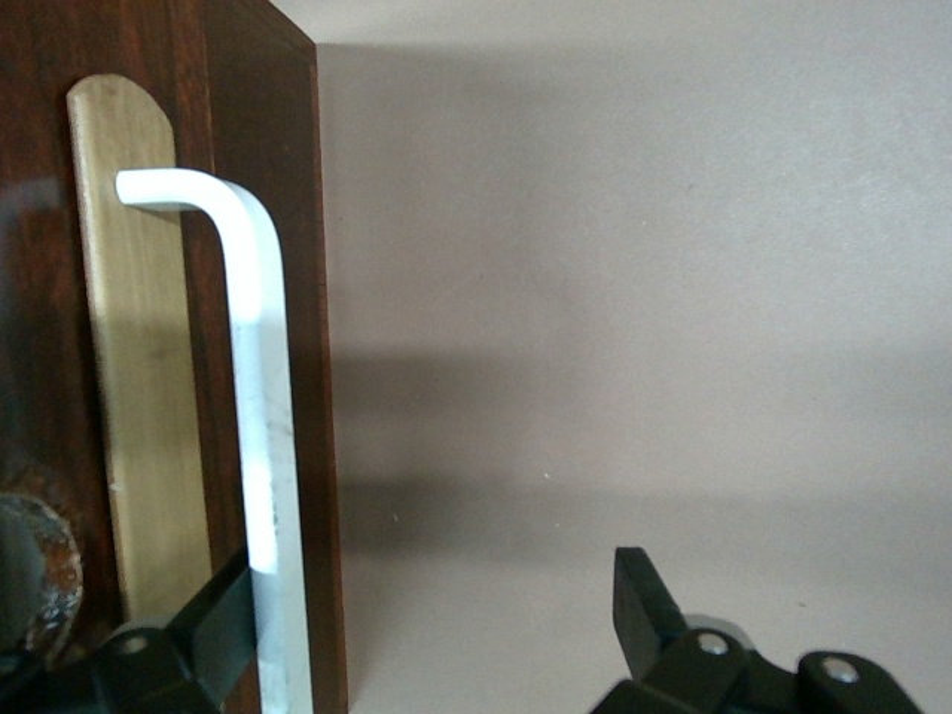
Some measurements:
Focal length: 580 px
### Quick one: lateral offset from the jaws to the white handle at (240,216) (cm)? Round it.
4 cm to the left

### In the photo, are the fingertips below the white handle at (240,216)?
yes

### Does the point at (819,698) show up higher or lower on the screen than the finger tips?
lower

